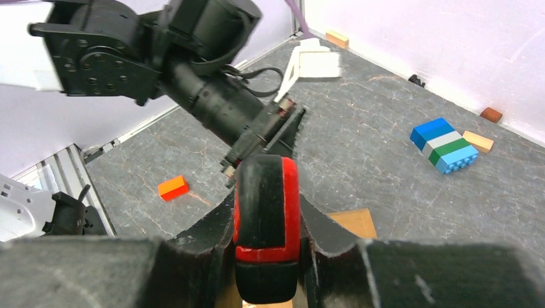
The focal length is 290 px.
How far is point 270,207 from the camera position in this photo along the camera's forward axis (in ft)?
0.263

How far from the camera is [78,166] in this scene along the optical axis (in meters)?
0.639

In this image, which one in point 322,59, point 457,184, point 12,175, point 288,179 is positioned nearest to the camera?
point 288,179

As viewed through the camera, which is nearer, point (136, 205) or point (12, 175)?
point (136, 205)

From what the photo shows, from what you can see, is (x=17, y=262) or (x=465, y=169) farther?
(x=465, y=169)

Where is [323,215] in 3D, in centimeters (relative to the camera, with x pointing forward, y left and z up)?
(9.7, -1.7, -2.1)

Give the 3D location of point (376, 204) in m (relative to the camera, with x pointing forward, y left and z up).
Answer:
(0.499, -0.182, -0.089)

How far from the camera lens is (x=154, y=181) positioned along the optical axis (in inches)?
23.17

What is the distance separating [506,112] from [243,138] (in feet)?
1.951

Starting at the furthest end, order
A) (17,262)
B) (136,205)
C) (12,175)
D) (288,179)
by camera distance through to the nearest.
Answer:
(12,175), (136,205), (288,179), (17,262)

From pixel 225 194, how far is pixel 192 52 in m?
0.337

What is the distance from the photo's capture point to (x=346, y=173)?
1.787 feet

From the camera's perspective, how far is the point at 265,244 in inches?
3.06

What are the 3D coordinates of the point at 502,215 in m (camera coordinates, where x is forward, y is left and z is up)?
(0.462, -0.375, -0.100)

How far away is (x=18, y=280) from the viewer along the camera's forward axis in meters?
0.032

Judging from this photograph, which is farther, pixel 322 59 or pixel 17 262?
pixel 322 59

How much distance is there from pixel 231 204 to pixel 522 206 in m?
0.560

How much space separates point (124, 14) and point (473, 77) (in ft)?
2.119

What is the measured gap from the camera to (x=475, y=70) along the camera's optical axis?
0.576 meters

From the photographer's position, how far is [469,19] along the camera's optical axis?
534 millimetres

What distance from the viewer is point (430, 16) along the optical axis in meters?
0.587

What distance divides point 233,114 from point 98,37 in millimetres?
120

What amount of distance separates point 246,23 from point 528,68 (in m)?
0.552
